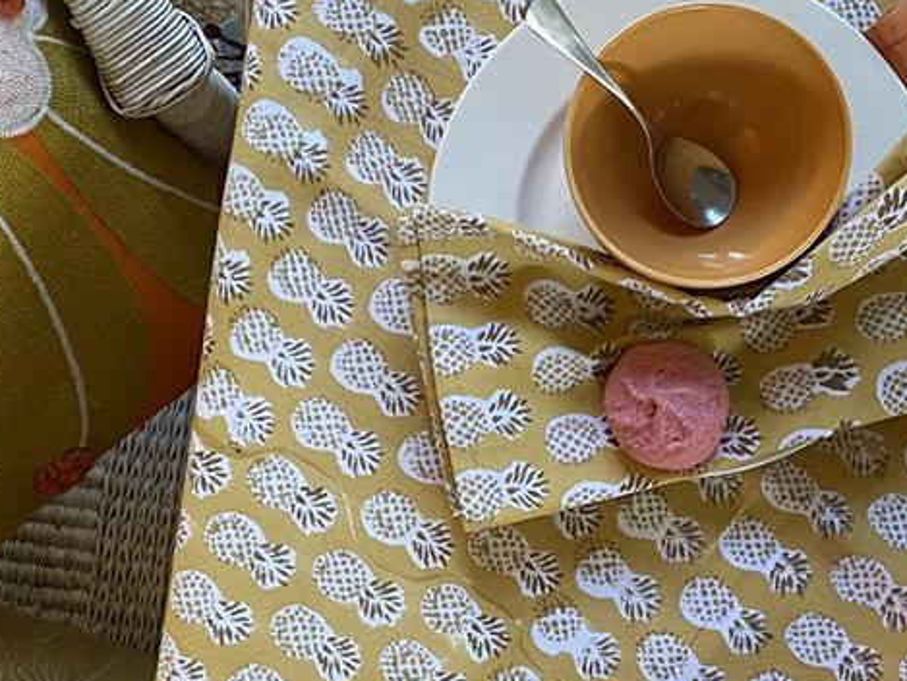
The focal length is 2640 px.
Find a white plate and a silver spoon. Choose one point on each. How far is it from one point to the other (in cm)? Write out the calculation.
White plate: at (544, 84), depth ~ 96.7 cm
Silver spoon: at (670, 155), depth ~ 96.3 cm
Gap in the image plane ~ 5.3 cm
Depth gap = 96.7 - 96.3 = 0.4 cm
Distance = sqrt(gap in the image plane**2 + depth gap**2) = sqrt(5.3**2 + 0.4**2) = 5.3 cm
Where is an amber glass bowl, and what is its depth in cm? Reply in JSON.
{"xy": [726, 117], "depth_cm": 96.0}
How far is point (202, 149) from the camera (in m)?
1.140
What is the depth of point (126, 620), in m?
1.226
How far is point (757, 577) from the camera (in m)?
0.989
